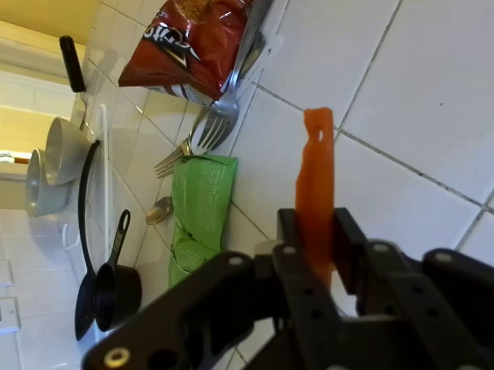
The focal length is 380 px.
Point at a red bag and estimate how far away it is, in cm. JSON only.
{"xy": [181, 62], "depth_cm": 34.9}
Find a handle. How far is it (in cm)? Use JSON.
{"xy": [67, 44], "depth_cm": 75.7}
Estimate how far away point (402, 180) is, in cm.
24.5
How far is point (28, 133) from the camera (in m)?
2.873
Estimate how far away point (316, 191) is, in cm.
15.8
